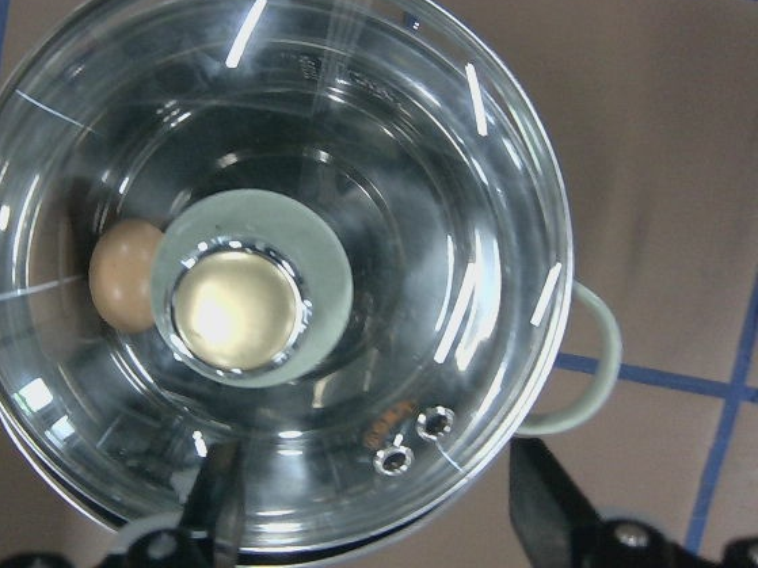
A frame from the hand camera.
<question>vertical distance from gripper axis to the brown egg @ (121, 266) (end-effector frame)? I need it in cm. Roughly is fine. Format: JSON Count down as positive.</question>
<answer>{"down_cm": -3}</answer>
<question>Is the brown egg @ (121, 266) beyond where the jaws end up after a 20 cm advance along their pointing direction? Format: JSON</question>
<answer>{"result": false}</answer>
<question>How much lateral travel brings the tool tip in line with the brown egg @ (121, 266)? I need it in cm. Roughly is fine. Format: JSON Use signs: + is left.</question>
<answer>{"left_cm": 11}</answer>
